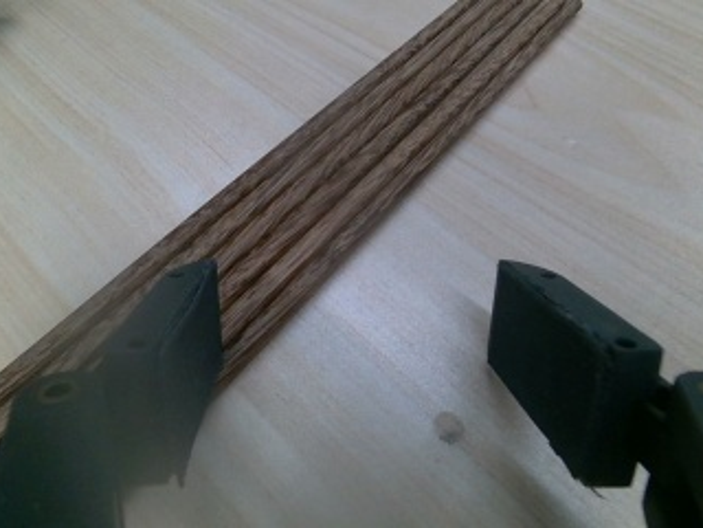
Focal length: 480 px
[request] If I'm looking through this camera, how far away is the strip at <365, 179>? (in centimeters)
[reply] 12.8
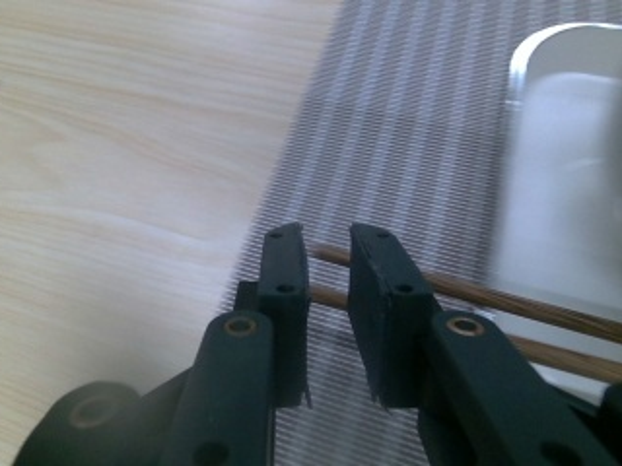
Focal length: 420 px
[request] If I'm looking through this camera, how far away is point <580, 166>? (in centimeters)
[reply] 16.0
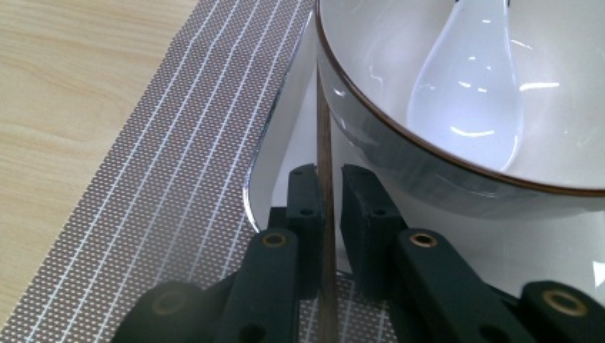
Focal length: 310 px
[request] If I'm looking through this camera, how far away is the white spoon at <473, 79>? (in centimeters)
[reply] 11.7
